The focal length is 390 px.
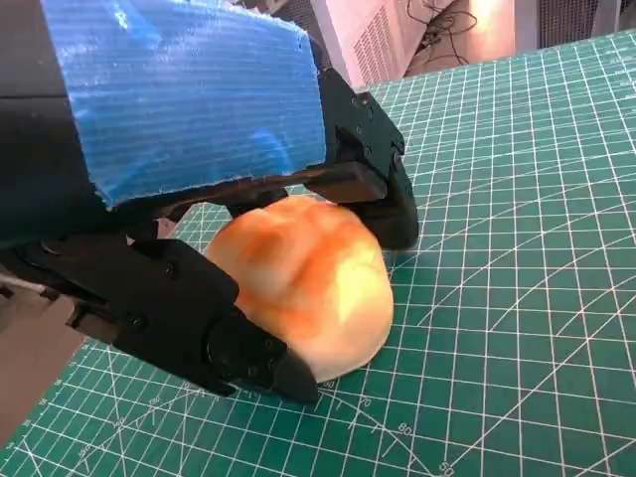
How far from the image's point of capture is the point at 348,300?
12.1 centimetres

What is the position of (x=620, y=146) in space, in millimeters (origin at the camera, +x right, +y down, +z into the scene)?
(137, -43, 174)

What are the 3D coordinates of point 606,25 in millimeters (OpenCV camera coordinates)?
(585, -435, 780)

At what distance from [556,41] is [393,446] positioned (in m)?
1.368

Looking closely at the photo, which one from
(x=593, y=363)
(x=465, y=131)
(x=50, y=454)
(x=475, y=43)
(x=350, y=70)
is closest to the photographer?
(x=593, y=363)

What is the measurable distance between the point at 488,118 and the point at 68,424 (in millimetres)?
263

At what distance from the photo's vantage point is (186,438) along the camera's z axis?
140 mm

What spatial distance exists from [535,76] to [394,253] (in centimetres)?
16.8

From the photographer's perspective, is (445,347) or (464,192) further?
(464,192)

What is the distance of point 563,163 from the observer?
0.178 meters

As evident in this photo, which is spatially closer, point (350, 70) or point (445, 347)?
point (445, 347)

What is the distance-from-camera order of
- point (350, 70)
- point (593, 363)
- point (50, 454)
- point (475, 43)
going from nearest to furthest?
point (593, 363) → point (50, 454) → point (350, 70) → point (475, 43)

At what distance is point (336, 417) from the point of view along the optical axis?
12.7cm

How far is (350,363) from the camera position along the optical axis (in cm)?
12.6

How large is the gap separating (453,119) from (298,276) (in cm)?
17.1

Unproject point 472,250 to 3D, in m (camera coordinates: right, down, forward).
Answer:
(0.064, 0.004, 0.159)

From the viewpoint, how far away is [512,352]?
123 mm

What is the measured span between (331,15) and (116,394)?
1349 mm

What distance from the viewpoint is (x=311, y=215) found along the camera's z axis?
0.133 m

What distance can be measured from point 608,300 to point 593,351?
2.0 cm

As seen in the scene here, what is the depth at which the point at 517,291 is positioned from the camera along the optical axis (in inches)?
5.45

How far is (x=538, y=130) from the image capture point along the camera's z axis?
20.3 cm

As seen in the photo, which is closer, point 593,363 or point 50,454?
point 593,363
